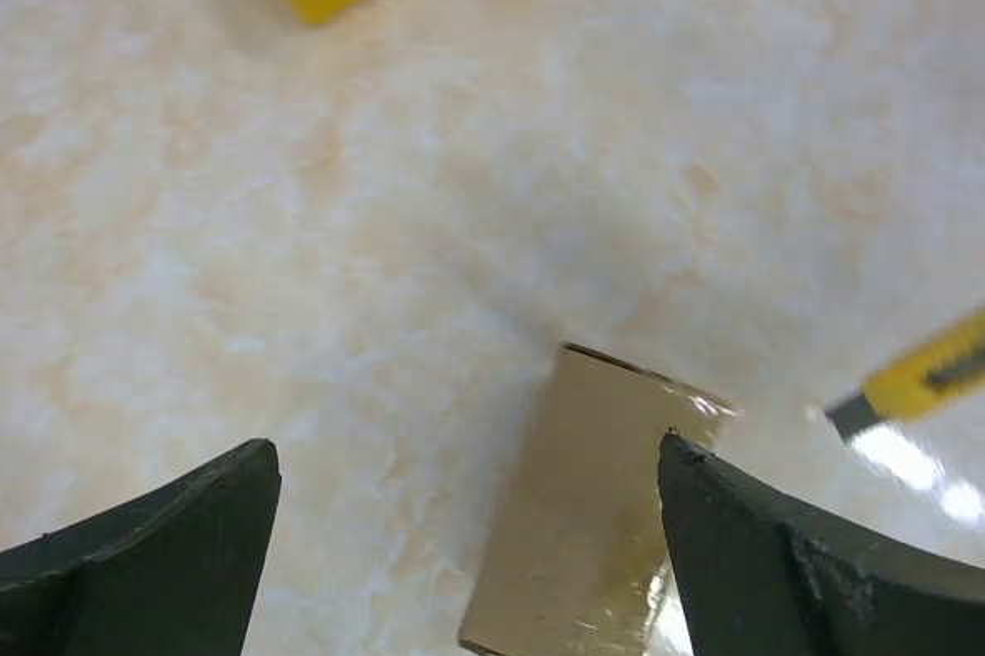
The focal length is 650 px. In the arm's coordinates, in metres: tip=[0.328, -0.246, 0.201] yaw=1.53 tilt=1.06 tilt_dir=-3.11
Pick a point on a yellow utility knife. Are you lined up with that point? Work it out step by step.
Yellow utility knife: pixel (942, 370)
Where the gripper would land if lowered straight down: (517, 475)
Error right in the picture ≈ 0.135 m
Error up in the picture ≈ 0.027 m
Picture right, in the arm's axes = (cos(yaw), sin(yaw)) = (cos(1.53), sin(1.53)) = (0.041, 0.999)
Picture up, in the arm's axes = (-sin(yaw), cos(yaw)) = (-0.999, 0.041)
Move = error right × picture right + error up × picture up = 0.135 × (0.041, 0.999) + 0.027 × (-0.999, 0.041) = (-0.021, 0.136) m
Target = tip + move = (0.328, -0.246) + (-0.021, 0.136) = (0.307, -0.110) m
Length of the move = √((-0.021)² + 0.136²) = 0.138 m
Lined up (within 0.02 m)? 0.138 ≥ 0.02, so no
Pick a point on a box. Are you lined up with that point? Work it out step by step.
Box: pixel (569, 593)
Where the gripper would land if lowered straight down: (517, 475)
Error right in the picture ≈ 0.024 m
Error up in the picture ≈ -0.042 m
Picture right, in the arm's axes = (cos(yaw), sin(yaw)) = (cos(1.53), sin(1.53)) = (0.041, 0.999)
Picture up, in the arm's axes = (-sin(yaw), cos(yaw)) = (-0.999, 0.041)
Move = error right × picture right + error up × picture up = 0.024 × (0.041, 0.999) + (-0.042) × (-0.999, 0.041) = (0.043, 0.022) m
Target = tip + move = (0.328, -0.246) + (0.043, 0.022) = (0.371, -0.224) m
Length of the move = √(0.043² + 0.022²) = 0.048 m
Lined up (within 0.02 m)? 0.048 ≥ 0.02, so no
